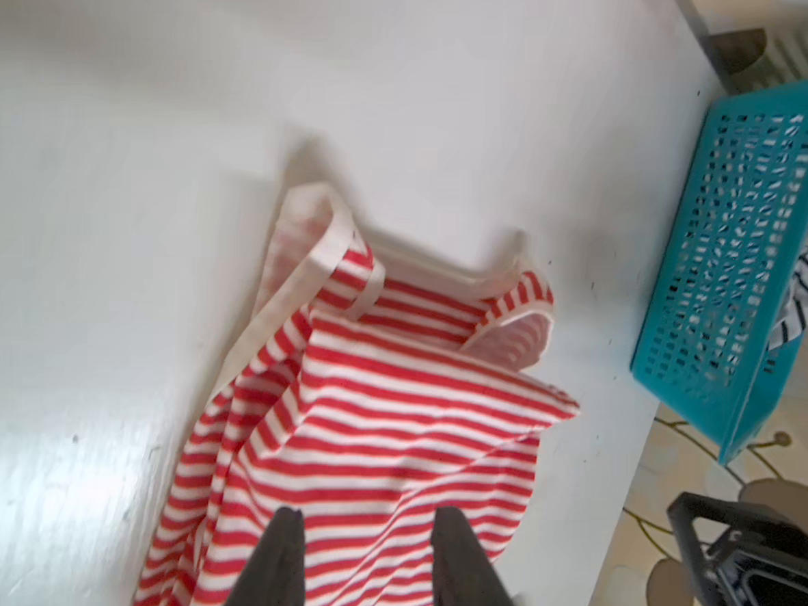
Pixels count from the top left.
### Is the closest approach of the TCP's axis to the striped cloth near [374, 414] within 0.02 m?
no

### How far past the fingertips, in the pointing direction, is the striped cloth near [374, 414]? No need to be exact.
0.09 m ahead.

